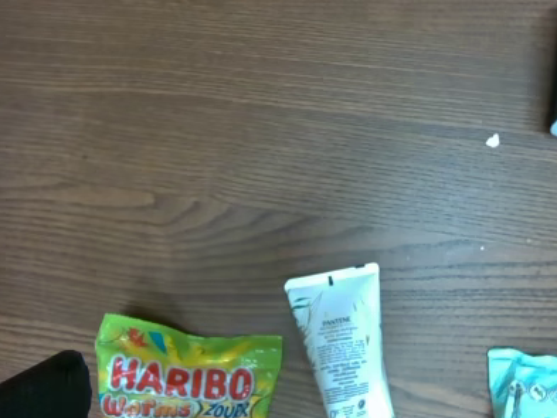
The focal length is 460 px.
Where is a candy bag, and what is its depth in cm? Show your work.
Pixel: (186, 384)
Endpoints: (99, 392), (272, 392)
Apparent size = 272 − 99 = 173 px
True size ≈ 12.9 cm
Distance = focal length × true size / apparent size = 460 × 12.9 / 173 = 34.3 cm
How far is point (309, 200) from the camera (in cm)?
38.8
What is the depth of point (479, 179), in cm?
38.1
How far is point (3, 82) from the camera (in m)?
0.413
